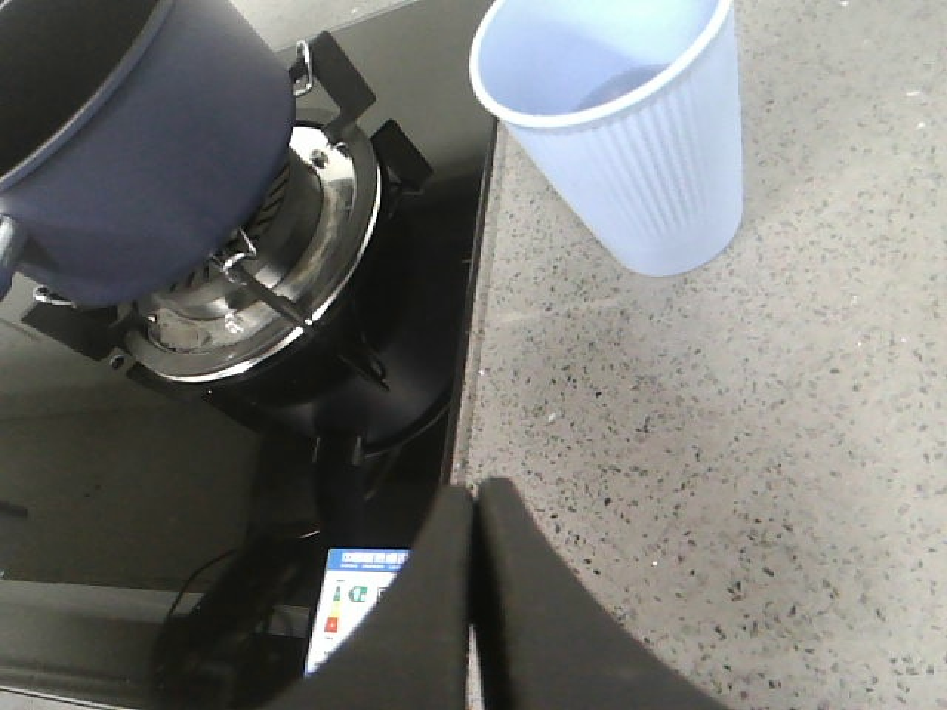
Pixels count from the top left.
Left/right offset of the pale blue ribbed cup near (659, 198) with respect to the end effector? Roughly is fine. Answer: 0.06 metres right
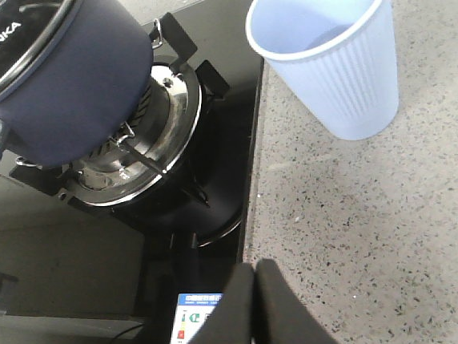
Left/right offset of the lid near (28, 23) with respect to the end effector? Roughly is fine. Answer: 0.15 metres left
